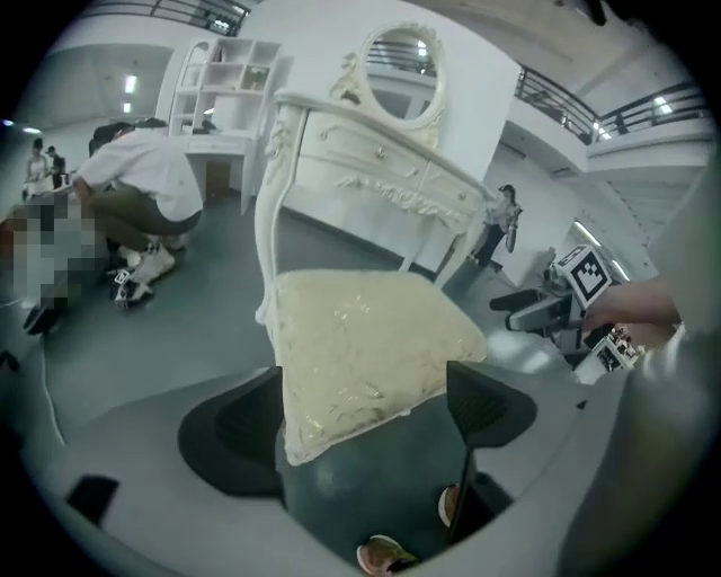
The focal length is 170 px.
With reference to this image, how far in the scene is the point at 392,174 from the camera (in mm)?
467

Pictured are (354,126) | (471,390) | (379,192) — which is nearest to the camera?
(471,390)

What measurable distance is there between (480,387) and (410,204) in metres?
0.620

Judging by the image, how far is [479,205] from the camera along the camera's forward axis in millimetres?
656

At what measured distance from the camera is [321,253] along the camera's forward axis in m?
1.276

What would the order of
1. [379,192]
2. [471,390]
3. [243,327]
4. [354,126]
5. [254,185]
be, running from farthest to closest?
[254,185] > [243,327] > [379,192] > [354,126] > [471,390]

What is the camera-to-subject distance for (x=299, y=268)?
1032 millimetres

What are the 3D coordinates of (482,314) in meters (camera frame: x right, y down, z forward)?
(1.187, 0.298, 1.444)

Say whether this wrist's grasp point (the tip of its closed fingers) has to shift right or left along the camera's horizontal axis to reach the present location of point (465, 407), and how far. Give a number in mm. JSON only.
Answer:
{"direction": "right", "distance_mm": 36}

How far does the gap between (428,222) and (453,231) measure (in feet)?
1.361

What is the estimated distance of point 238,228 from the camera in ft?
3.911

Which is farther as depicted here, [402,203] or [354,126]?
[402,203]

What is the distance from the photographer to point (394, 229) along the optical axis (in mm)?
1379

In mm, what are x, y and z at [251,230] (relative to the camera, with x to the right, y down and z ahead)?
(-896, -445, 1220)

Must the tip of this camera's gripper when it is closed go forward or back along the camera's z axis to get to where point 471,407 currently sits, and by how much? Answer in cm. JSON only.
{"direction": "back", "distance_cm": 5.8}

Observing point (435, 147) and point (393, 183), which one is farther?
point (435, 147)

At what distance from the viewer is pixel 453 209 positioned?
0.625 m

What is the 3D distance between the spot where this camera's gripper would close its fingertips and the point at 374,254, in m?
1.467

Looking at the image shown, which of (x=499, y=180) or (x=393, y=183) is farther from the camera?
(x=499, y=180)

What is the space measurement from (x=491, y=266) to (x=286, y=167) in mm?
4183

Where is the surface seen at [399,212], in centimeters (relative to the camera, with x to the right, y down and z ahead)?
(31.2, -59.1, 131.1)

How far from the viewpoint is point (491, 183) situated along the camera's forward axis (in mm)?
2640

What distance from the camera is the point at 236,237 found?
3.538ft

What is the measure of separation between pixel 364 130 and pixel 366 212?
42.89 inches

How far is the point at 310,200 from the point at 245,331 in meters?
1.399

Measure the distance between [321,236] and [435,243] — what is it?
3.297 feet

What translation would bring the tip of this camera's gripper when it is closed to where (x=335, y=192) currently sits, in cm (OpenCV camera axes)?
(-7.9, -30.7, 31.9)
